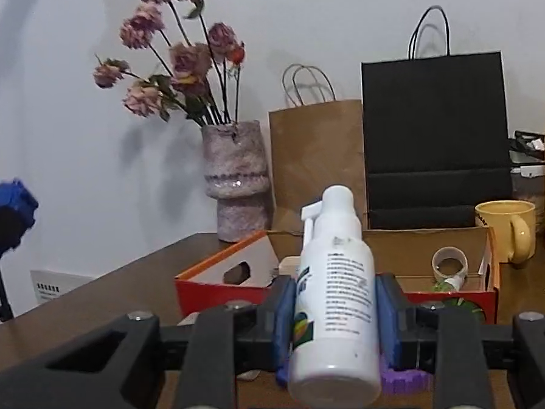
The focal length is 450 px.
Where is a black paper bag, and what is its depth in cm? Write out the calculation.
Location: (437, 147)
Edges: (363, 127), (506, 120)
Size in pixels = √((506 − 363)² + (127 − 120)²) = 143 px
Physical size ≈ 25.1 cm
Distance from the camera = focal length × physical size ÷ size in pixels = 450 × 25.1 ÷ 143 = 79.0 cm
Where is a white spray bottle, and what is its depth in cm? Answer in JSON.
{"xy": [335, 372], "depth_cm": 10.5}
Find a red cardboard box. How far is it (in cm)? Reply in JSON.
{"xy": [241, 271], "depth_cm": 57.2}
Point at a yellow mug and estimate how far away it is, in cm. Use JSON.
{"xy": [511, 221], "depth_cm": 60.3}
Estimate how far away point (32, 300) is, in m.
1.294
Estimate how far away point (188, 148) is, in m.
1.027
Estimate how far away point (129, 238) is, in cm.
111.8
